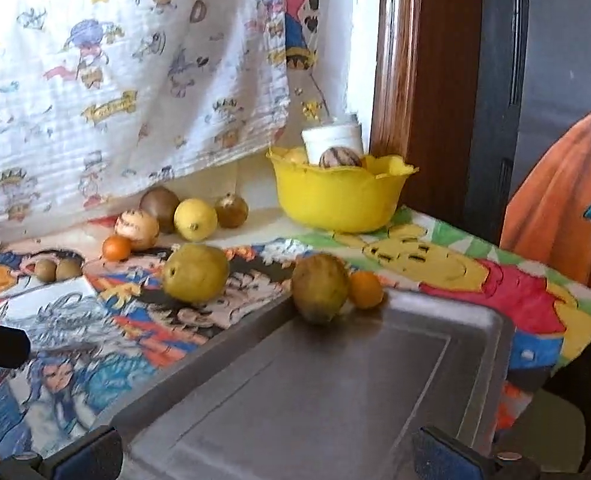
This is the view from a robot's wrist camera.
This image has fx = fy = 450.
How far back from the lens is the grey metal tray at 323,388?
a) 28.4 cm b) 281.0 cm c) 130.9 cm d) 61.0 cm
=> a) 28.4 cm
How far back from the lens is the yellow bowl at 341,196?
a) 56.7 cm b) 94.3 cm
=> a) 56.7 cm
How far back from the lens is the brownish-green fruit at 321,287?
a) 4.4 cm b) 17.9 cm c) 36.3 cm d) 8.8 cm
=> c) 36.3 cm
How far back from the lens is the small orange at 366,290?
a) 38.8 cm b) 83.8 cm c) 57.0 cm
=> a) 38.8 cm
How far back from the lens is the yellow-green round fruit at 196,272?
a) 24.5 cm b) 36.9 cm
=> b) 36.9 cm
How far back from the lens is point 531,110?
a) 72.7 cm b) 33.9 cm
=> a) 72.7 cm
